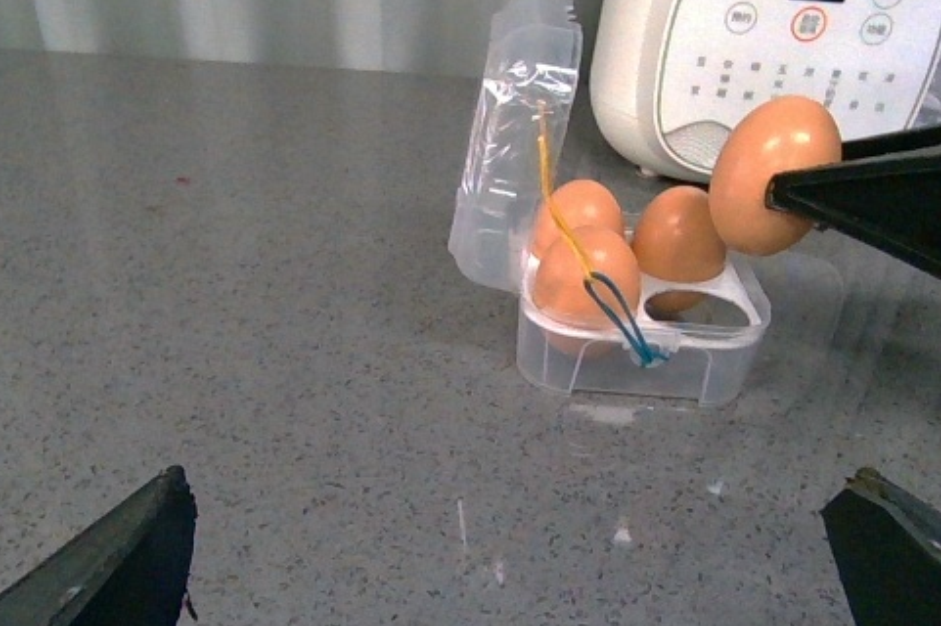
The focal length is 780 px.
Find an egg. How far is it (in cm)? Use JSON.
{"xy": [787, 134], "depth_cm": 27.3}
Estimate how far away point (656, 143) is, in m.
0.481
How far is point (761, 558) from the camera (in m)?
0.249
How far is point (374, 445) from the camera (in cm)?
28.6
